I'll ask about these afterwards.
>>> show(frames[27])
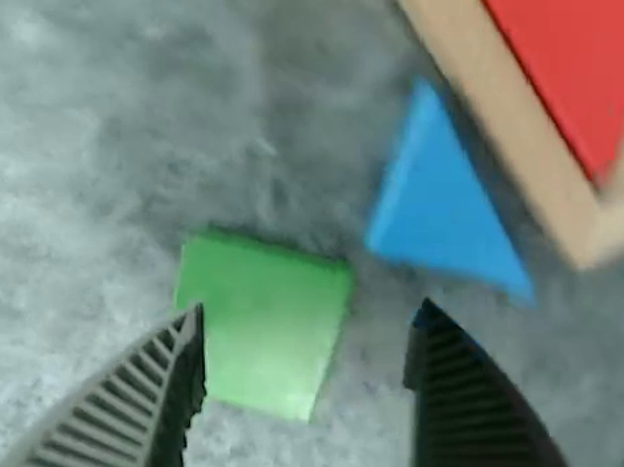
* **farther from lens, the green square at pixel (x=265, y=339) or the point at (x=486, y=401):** The green square at pixel (x=265, y=339).
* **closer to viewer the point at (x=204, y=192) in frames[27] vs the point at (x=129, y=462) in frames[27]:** The point at (x=129, y=462) in frames[27].
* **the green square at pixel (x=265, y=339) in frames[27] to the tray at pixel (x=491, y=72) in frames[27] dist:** 7 cm.
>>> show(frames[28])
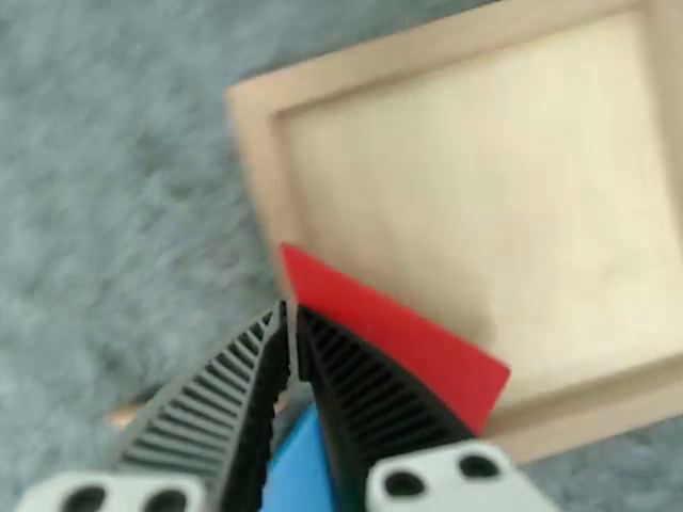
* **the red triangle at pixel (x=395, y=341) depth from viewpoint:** 12 cm.
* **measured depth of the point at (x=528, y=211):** 13 cm.
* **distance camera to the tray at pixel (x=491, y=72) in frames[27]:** 11 cm.
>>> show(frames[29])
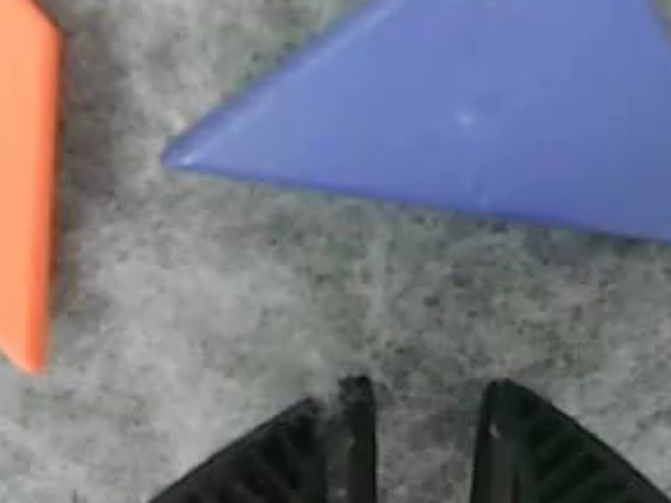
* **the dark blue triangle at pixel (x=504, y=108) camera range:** 10 cm.
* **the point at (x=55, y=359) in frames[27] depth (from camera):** 13 cm.
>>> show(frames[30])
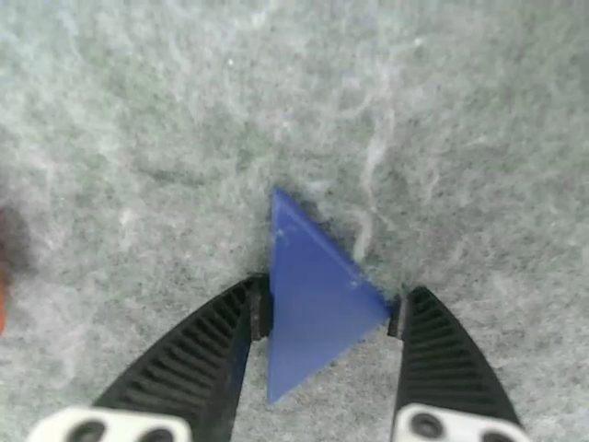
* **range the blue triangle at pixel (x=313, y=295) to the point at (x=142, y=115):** 6 cm.
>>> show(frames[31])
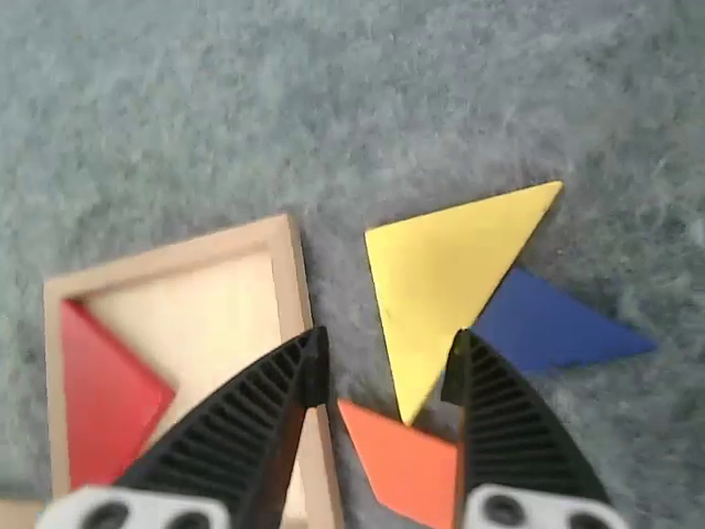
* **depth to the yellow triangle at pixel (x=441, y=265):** 17 cm.
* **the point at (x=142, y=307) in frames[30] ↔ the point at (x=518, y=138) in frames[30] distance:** 11 cm.
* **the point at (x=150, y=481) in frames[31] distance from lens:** 8 cm.
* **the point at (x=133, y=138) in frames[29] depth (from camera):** 11 cm.
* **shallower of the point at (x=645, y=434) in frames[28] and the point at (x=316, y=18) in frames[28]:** The point at (x=316, y=18) in frames[28].
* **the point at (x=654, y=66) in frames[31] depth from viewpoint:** 17 cm.
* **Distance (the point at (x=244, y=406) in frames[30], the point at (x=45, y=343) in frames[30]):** 6 cm.
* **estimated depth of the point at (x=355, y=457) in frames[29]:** 11 cm.
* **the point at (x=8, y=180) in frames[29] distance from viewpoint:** 11 cm.
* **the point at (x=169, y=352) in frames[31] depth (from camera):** 20 cm.
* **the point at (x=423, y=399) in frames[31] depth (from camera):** 17 cm.
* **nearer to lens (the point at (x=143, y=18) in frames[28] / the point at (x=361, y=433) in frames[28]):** The point at (x=361, y=433) in frames[28].
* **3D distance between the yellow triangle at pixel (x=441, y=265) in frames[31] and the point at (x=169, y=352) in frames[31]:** 12 cm.
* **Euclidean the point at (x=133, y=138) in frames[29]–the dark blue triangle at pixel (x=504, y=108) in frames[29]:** 4 cm.
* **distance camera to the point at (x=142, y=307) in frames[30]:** 12 cm.
